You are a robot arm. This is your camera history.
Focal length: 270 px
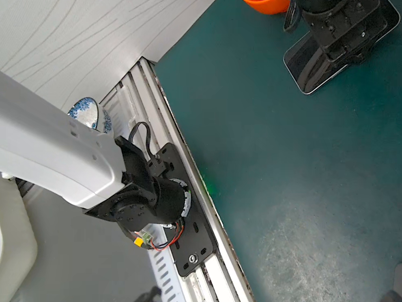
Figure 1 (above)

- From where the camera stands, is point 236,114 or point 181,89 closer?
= point 236,114
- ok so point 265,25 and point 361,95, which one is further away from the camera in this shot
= point 265,25
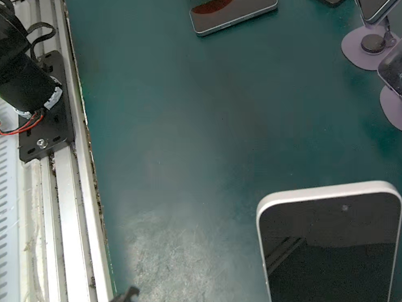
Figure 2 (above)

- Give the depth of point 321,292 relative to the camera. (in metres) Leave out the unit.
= 0.147
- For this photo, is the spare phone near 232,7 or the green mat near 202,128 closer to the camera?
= green mat
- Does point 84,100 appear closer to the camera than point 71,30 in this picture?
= Yep
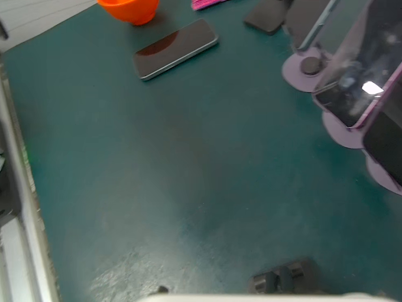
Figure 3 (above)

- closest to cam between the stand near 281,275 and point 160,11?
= stand near 281,275
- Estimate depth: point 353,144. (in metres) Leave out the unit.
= 0.311
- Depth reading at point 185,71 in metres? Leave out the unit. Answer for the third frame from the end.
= 0.537
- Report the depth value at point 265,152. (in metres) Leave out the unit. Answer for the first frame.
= 0.382
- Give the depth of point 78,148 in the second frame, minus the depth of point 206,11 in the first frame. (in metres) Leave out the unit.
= -0.112
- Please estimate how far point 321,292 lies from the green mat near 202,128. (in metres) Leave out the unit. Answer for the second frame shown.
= 0.264
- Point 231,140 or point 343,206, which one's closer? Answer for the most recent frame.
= point 343,206
